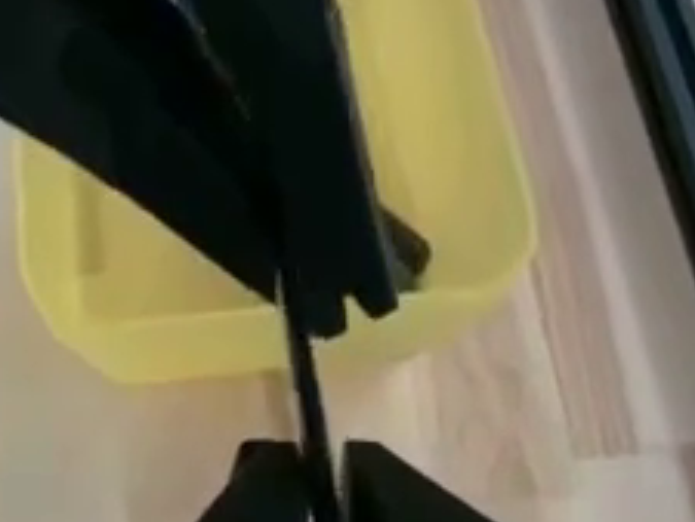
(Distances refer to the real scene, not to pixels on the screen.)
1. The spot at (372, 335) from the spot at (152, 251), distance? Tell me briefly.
~3.0 inches
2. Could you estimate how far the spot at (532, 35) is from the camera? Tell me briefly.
Looks like 14.3 inches.
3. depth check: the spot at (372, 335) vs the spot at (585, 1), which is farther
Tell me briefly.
The more distant is the spot at (585, 1).
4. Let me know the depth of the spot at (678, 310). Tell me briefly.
12.8 inches.
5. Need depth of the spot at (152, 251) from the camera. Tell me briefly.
Depth: 12.1 inches.
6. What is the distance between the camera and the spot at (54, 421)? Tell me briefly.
Estimated at 11.1 inches.
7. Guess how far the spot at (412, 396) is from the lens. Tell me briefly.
Roughly 11.9 inches from the viewpoint.
